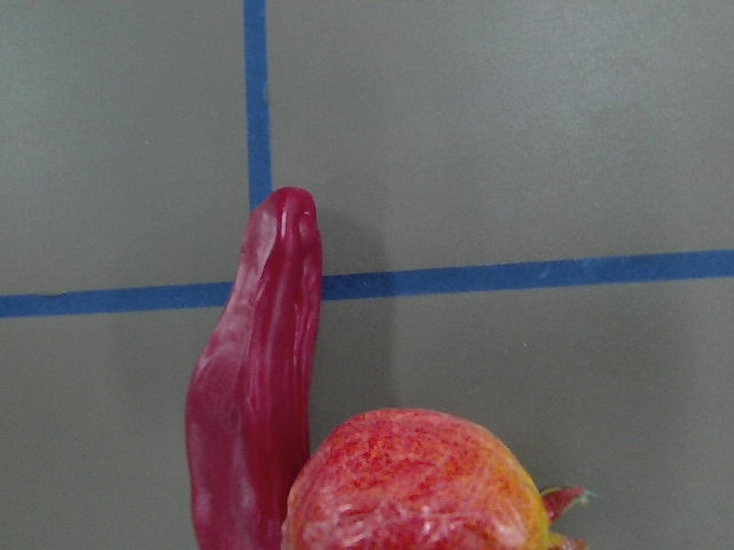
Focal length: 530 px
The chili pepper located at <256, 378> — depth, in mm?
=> 178 mm.
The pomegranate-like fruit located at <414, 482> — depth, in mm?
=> 135 mm.
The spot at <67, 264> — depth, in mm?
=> 229 mm.
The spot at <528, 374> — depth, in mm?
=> 195 mm.
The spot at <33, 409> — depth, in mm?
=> 223 mm.
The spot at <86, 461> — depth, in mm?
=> 217 mm.
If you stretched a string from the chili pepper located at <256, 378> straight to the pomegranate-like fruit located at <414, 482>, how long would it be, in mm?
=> 68 mm.
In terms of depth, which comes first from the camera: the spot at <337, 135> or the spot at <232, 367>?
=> The spot at <232, 367>.
